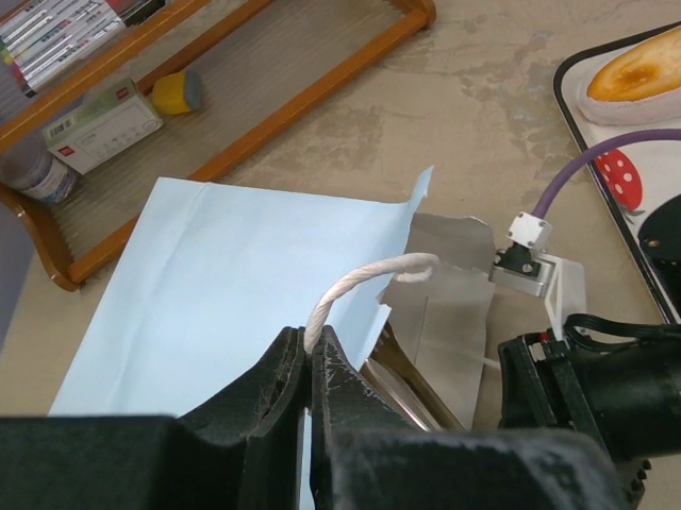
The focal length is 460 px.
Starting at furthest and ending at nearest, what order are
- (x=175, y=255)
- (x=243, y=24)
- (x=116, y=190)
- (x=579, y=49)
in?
(x=243, y=24)
(x=116, y=190)
(x=579, y=49)
(x=175, y=255)

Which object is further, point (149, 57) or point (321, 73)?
point (149, 57)

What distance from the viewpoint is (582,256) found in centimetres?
39.3

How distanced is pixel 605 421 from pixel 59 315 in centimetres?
50.3

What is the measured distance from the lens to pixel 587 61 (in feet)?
1.46

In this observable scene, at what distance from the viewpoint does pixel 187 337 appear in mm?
339

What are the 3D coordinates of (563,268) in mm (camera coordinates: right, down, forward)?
(129, 8, 266)

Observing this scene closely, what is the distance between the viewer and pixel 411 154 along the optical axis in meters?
0.46

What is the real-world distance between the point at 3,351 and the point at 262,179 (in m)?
0.33

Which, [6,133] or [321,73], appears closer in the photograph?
[6,133]

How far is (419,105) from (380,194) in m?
0.11

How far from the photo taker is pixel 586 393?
0.782ft

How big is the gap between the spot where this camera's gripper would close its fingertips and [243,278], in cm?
20.7

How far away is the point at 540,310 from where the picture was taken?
1.263 ft

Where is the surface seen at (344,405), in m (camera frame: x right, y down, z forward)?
(0.001, 0.027, 0.082)

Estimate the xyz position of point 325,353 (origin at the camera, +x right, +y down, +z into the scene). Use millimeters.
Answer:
(-4, 25, 115)

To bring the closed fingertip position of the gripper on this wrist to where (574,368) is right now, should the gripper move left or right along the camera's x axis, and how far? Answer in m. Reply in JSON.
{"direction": "right", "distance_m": 0.132}

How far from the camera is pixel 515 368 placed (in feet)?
0.84

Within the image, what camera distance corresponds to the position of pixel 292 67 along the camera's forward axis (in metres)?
0.53

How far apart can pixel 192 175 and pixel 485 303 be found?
0.32 metres

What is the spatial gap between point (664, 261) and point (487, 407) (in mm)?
214

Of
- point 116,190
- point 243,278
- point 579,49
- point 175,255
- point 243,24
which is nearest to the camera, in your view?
point 243,278

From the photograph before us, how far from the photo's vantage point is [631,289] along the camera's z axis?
14.80 inches

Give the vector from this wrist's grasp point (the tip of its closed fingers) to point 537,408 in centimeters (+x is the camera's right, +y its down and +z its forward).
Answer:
(11.5, 5.7, 9.7)

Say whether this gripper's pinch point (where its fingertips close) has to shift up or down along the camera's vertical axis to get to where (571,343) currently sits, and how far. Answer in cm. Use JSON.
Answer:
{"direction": "down", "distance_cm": 2.4}

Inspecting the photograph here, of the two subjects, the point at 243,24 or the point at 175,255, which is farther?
the point at 243,24

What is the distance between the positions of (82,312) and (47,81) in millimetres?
232
